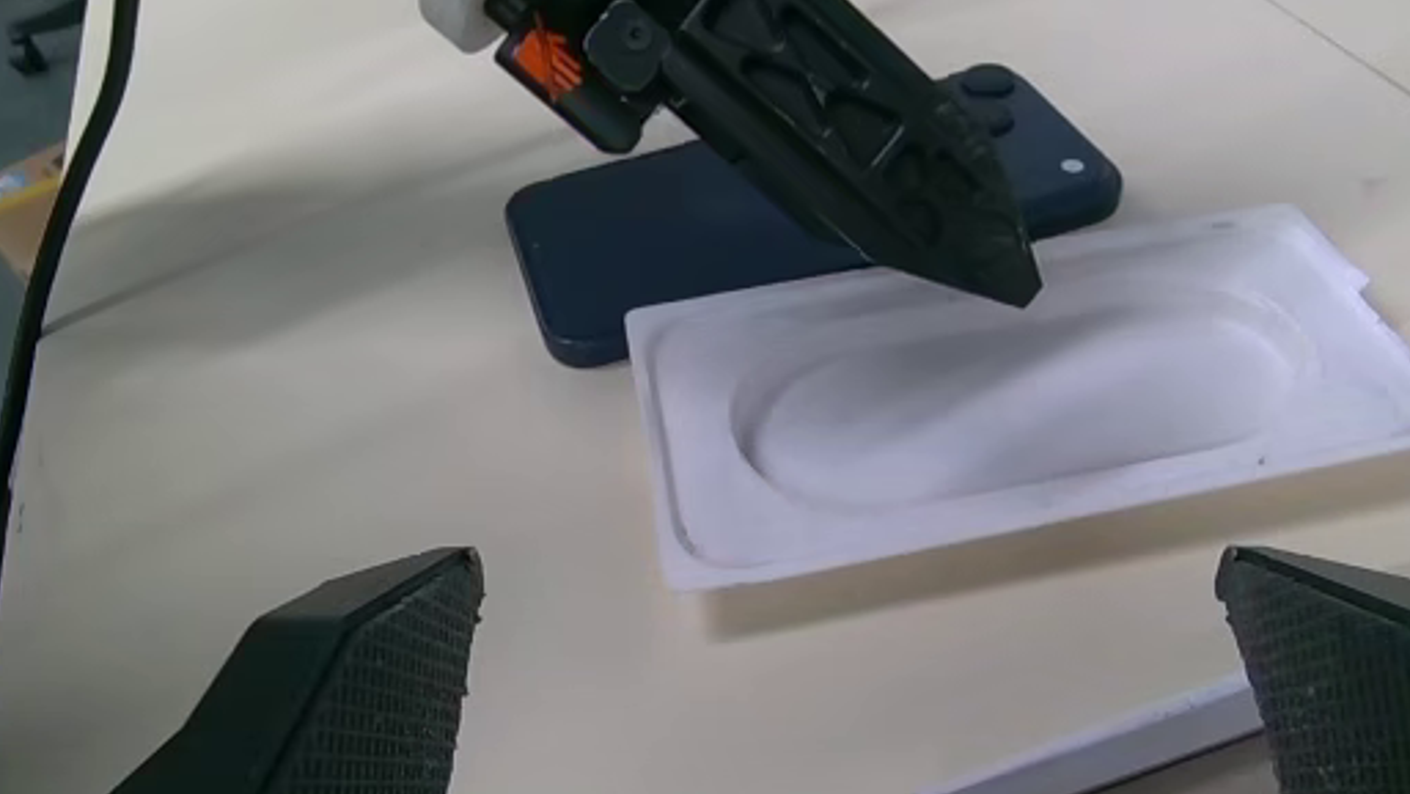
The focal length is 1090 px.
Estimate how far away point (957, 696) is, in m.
0.193
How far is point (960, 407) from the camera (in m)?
0.240
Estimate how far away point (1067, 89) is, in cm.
33.0
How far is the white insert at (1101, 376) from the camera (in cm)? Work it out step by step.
Real span ≈ 16.8 cm
Endpoints: (653, 453), (1387, 328)
Span in pixels = √((1387 − 653)² + (453 − 328)²) = 745 px
Depth = focal length × real span ÷ span in pixels = 1090 × 16.8 ÷ 745 = 24.6 cm
